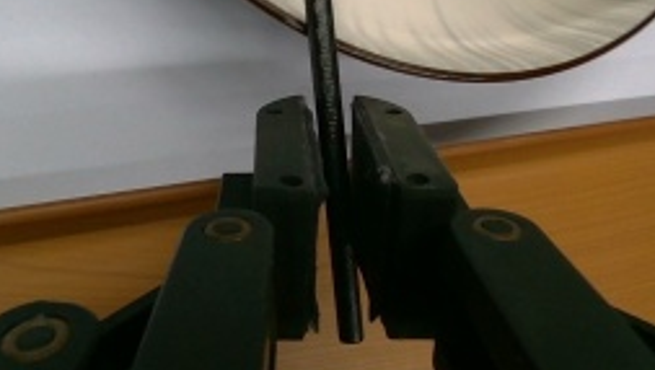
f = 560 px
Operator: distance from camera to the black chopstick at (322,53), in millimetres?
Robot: 92 mm
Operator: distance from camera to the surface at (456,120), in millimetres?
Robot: 153 mm
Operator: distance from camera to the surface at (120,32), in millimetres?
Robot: 120 mm
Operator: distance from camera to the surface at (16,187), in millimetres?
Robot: 113 mm
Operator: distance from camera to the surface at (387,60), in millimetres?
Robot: 98 mm
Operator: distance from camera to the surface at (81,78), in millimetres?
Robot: 117 mm
